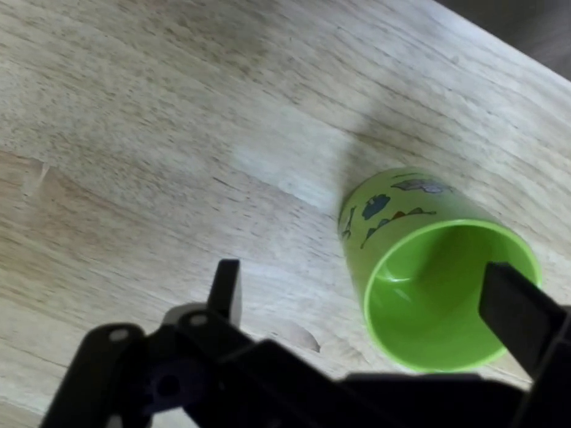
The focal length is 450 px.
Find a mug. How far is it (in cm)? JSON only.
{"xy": [436, 301], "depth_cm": 28.1}
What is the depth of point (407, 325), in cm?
26.2
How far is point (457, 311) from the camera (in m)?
0.263
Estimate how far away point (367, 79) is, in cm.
26.9
